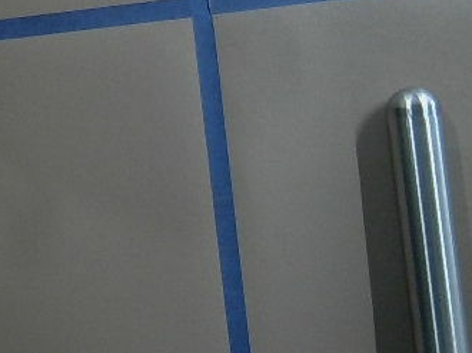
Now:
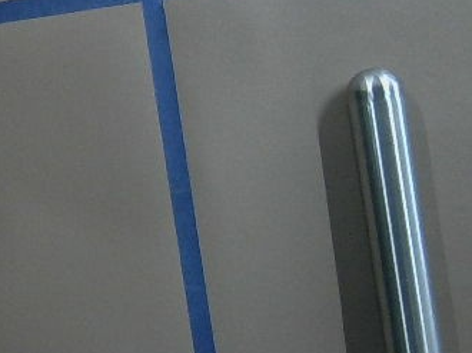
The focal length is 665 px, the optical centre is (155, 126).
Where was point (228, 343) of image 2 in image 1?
[263, 347]
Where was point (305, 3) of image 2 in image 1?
[347, 23]
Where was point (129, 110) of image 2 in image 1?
[176, 120]
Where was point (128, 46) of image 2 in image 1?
[177, 58]
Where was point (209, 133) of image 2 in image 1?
[252, 144]
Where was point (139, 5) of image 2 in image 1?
[189, 20]
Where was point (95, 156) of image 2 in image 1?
[142, 162]
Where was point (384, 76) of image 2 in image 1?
[422, 95]
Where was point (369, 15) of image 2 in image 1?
[408, 36]
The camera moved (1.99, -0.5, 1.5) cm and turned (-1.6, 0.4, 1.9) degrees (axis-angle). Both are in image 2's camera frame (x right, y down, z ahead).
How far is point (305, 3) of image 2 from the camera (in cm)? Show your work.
In image 1: (347, 23)
Lens distortion: small
Without the rotation = (347, 23) rotated by (1.6, -0.4, -1.9) degrees = (339, -2)
Disparity in x = 339 - 305 = 34 px
Pixels from centre = 339 - 155 = 184 px
Depth = (focal length · move right - pixels from centre · move ahead) / disparity = (665 · 1.99 - 184 · 1.5) / 34 = (1323.35 - 276) / 34 = 1047.35 / 34 = 30.8 cm
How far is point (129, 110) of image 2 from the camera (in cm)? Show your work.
In image 1: (176, 120)
Lens distortion: small
Without the rotation = (176, 120) rotated by (1.6, -0.4, -1.9) degrees = (171, 101)
Disparity in x = 171 - 129 = 42 px
Pixels from centre = 171 - 155 = 16 px
Depth = (focal length · move right - pixels from centre · move ahead) / disparity = (665 · 1.99 - 16 · 1.5) / 42 = (1323.35 - 24) / 42 = 1299.35 / 42 = 30.9 cm
